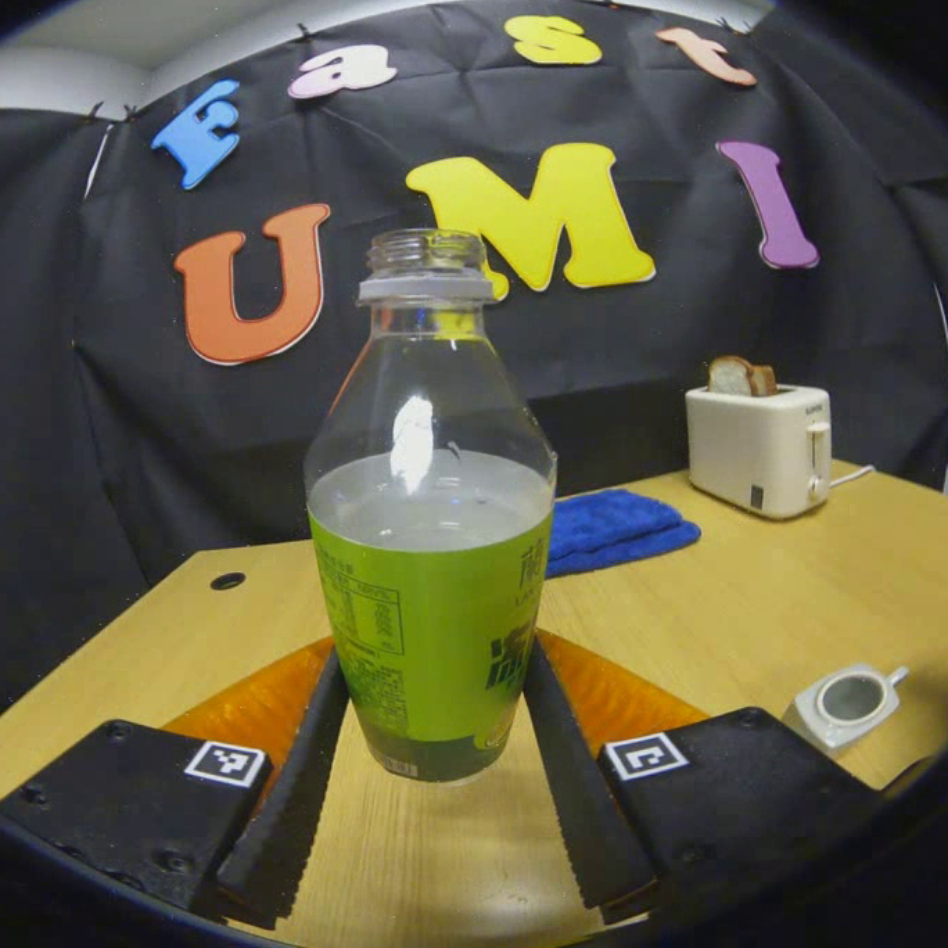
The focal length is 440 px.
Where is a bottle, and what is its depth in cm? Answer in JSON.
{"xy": [431, 460], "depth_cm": 9.1}
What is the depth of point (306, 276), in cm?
61.7
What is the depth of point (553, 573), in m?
0.431
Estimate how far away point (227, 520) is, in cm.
71.1
